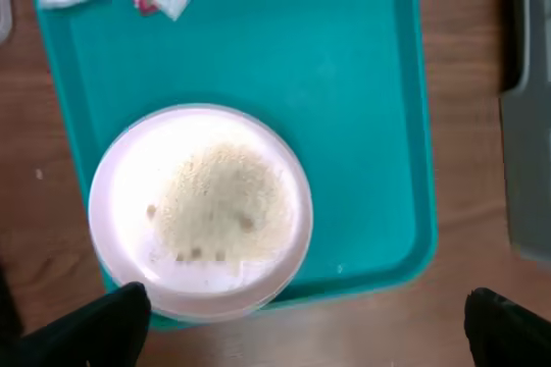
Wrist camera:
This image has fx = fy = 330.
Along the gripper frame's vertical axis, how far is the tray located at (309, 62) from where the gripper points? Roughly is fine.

41 mm up.

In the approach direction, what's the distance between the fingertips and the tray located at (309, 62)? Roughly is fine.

241 mm.

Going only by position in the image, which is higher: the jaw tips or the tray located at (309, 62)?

The tray located at (309, 62).

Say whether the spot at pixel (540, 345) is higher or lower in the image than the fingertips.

Lower.

